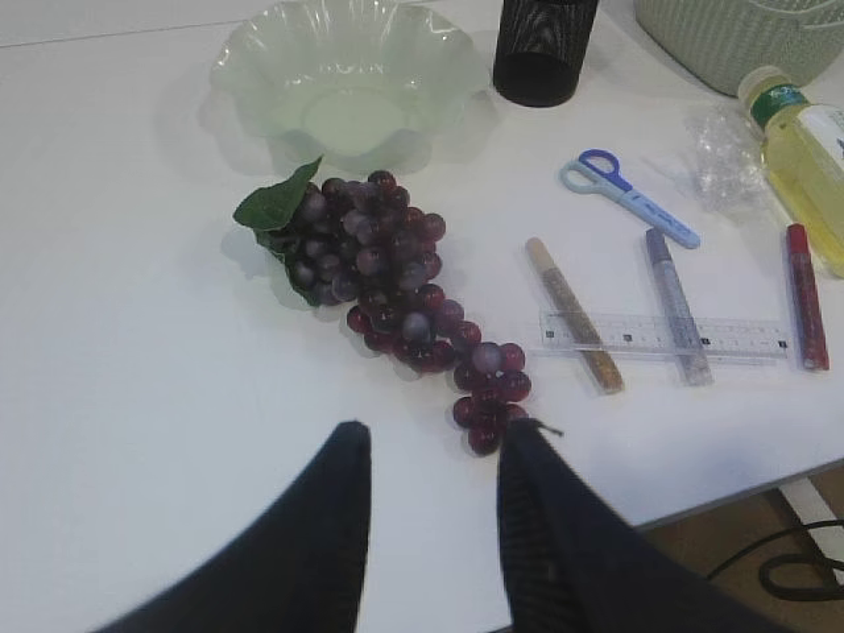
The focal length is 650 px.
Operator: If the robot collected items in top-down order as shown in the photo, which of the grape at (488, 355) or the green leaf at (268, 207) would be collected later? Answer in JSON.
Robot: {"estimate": "the grape"}
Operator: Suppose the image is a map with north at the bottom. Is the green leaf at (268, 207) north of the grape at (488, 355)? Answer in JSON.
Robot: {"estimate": "no"}
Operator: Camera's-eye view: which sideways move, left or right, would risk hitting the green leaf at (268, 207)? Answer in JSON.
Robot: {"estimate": "left"}
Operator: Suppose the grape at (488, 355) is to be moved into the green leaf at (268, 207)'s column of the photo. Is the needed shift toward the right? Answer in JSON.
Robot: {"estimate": "no"}
